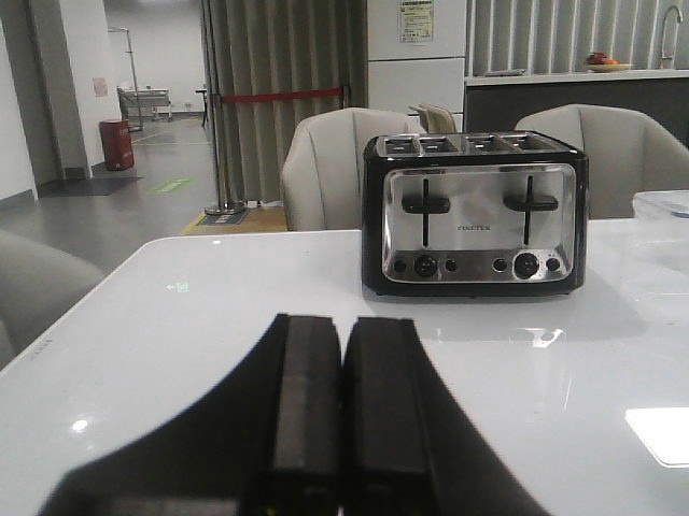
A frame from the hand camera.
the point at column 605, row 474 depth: 36.5 centimeters
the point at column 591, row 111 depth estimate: 142.5 centimeters
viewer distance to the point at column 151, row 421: 44.3 centimeters
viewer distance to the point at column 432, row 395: 8.8 centimeters
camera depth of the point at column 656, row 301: 62.7 centimeters
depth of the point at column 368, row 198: 62.3 centimeters
